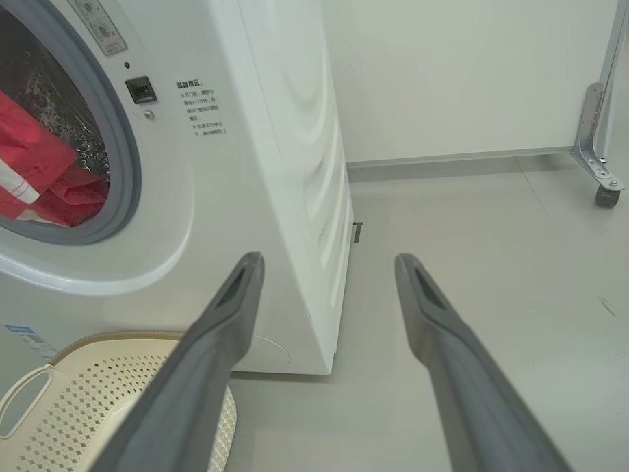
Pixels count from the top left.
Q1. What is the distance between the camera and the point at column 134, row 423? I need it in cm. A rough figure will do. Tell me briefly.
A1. I'd say 6 centimetres.

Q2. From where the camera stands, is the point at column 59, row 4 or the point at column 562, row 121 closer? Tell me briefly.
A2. The point at column 59, row 4 is nearer.

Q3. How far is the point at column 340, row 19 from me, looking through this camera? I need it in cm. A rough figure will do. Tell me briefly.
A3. Somewhere near 69 centimetres.

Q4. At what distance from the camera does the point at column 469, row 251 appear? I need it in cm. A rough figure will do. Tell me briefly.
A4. Depth: 67 centimetres.

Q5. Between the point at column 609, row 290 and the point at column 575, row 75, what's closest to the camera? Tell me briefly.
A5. The point at column 609, row 290 is nearer.

